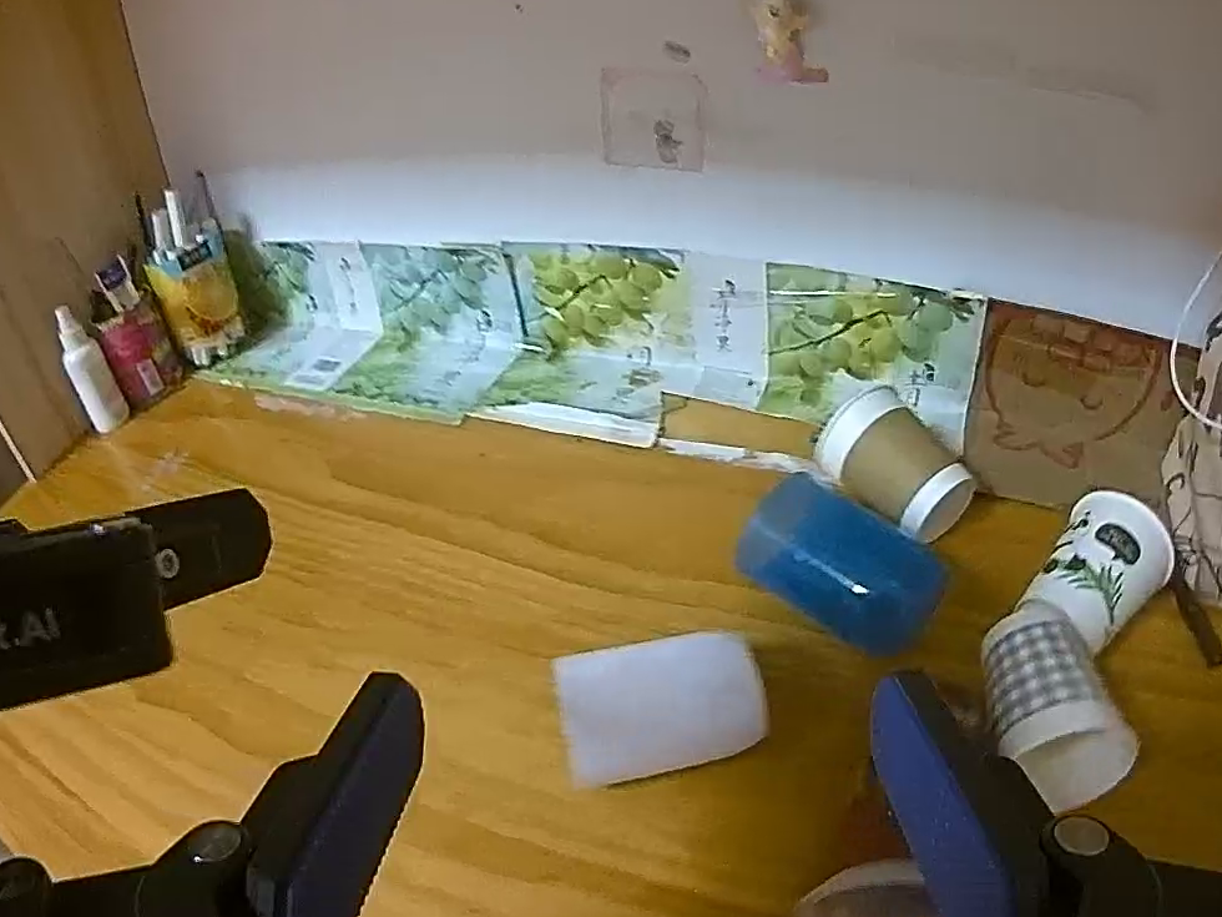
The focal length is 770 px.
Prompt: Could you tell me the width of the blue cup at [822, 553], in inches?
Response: Just about 2.5 in.

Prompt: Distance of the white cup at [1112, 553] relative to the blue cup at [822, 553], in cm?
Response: Close to 16.1 cm.

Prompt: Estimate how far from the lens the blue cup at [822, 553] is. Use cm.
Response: It's 39.4 cm away.

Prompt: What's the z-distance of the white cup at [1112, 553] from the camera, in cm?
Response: The depth is 35.6 cm.

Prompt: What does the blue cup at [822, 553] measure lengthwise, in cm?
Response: 10.9 cm or so.

